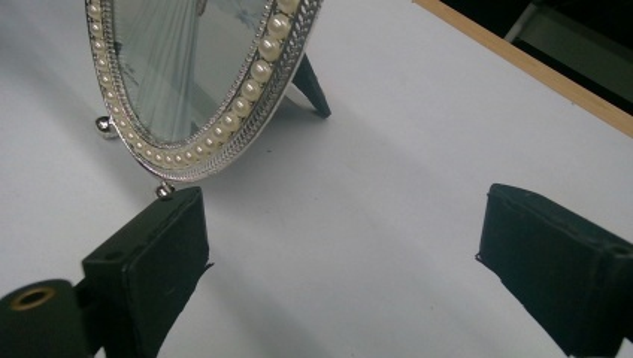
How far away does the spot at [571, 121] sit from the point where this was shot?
Maybe 12.1 inches.

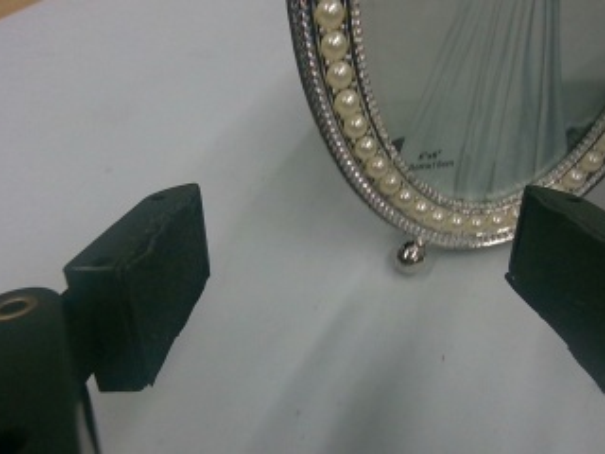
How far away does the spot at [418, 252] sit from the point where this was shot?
Maybe 6.1 inches.

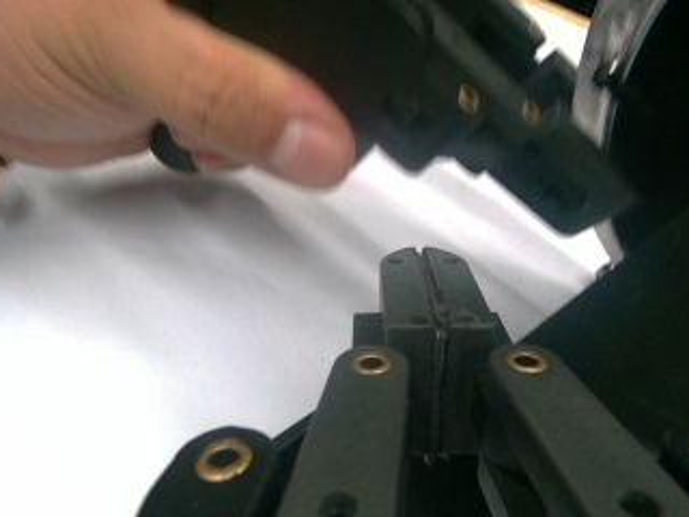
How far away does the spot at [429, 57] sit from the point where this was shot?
Maybe 3.3 inches.

